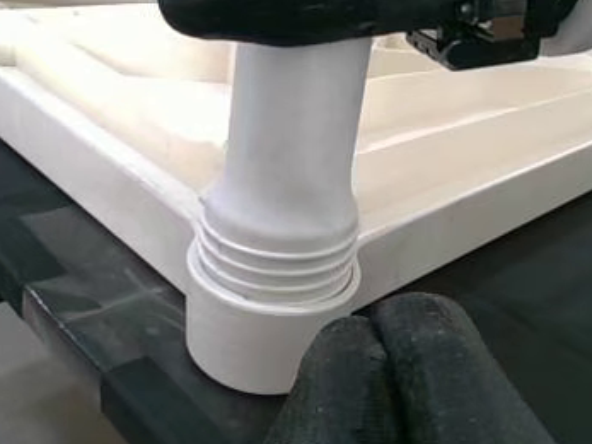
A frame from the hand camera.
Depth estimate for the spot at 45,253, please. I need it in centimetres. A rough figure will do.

Its depth is about 29 centimetres.

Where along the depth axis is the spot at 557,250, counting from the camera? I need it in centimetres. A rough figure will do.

35 centimetres, roughly.

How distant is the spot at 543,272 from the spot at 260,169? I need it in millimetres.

Approximately 187 millimetres.

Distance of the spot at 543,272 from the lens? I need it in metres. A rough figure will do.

Depth: 0.33 metres.

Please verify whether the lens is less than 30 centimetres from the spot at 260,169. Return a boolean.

True

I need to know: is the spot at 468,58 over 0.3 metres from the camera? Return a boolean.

False

